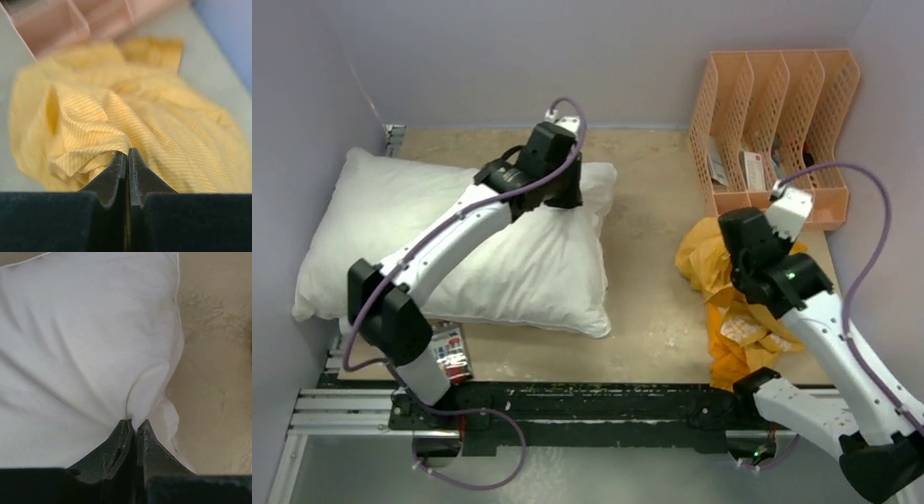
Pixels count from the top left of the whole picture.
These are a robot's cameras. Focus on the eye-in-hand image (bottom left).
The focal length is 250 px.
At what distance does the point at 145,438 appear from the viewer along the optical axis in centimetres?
10.7

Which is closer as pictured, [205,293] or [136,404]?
[136,404]

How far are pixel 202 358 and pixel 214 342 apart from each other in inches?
1.27

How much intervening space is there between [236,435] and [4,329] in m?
0.359

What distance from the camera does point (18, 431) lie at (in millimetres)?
208

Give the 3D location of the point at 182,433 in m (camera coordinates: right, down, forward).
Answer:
(0.087, 0.086, 0.377)

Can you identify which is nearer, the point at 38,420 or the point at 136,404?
the point at 136,404

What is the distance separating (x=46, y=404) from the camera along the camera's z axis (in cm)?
20.7

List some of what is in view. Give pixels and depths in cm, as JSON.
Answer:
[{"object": "pillow", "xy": [34, 346], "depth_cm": 21.6}]

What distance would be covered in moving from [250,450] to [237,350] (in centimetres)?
17.1

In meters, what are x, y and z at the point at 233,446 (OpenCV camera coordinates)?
(0.178, 0.114, 0.392)

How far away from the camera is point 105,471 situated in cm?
7.3

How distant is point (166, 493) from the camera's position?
3.1 cm

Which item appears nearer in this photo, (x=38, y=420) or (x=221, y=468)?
(x=38, y=420)

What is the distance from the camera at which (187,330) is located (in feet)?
1.223

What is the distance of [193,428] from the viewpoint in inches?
14.94

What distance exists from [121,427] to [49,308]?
0.465 ft

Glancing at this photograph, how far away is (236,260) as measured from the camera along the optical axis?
38.2cm
